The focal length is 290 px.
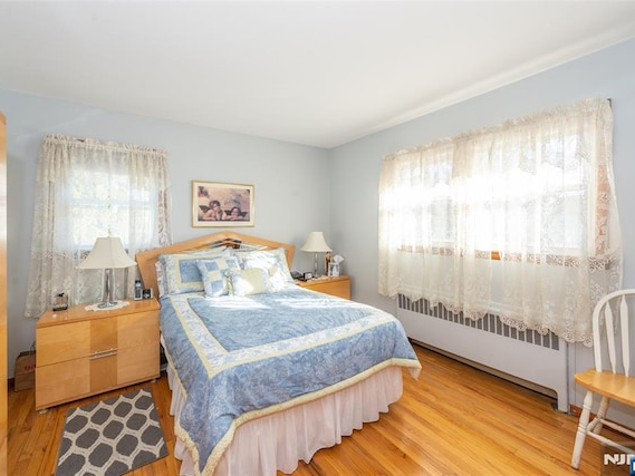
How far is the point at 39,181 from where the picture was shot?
2615 mm

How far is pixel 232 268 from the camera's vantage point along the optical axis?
3090 millimetres

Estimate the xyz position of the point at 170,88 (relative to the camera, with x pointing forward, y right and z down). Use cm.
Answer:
(255, -131, -133)

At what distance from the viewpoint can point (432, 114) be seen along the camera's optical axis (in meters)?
3.10

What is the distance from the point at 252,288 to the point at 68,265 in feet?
5.65

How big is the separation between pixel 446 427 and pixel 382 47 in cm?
271

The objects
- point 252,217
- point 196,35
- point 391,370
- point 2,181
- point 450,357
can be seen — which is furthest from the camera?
point 252,217

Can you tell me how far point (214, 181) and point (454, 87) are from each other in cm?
279

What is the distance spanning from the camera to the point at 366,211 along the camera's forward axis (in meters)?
3.98

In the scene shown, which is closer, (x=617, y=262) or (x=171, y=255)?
(x=617, y=262)

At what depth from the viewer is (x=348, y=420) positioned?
1.94 meters

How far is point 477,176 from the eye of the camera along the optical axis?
2683mm

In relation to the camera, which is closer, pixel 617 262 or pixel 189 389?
pixel 189 389

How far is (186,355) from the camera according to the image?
5.74 feet

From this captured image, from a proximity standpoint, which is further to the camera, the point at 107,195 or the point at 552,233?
the point at 107,195

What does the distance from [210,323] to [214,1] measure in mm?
2011

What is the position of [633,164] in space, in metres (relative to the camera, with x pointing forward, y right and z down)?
(1.91, 2.07, -0.48)

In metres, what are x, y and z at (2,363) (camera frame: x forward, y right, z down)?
(1.48, -1.64, 0.66)

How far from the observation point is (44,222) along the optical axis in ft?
8.59

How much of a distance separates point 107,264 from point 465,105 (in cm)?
362

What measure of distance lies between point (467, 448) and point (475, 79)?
2.81 m

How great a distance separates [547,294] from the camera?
2.22m

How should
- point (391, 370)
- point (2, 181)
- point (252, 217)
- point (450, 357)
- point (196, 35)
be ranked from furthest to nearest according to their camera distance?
point (252, 217), point (450, 357), point (391, 370), point (196, 35), point (2, 181)
